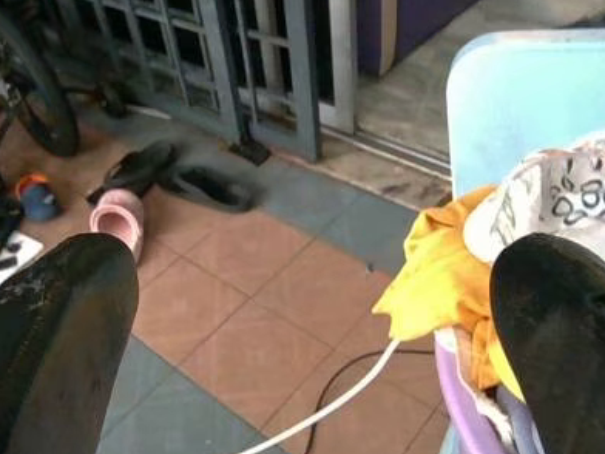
Question: please estimate depth for the surface at [199, 351]
Roughly is fine.
Answer: approximately 40 inches

Question: In three-dimensional space, how far apart are the surface at [199, 351] and the surface at [290, 275]? Roughly is fine.
Answer: approximately 8 inches

Question: How long would a straight line from the surface at [253, 247] to the surface at [263, 215] be? Roughly is fine.
Answer: approximately 3 inches

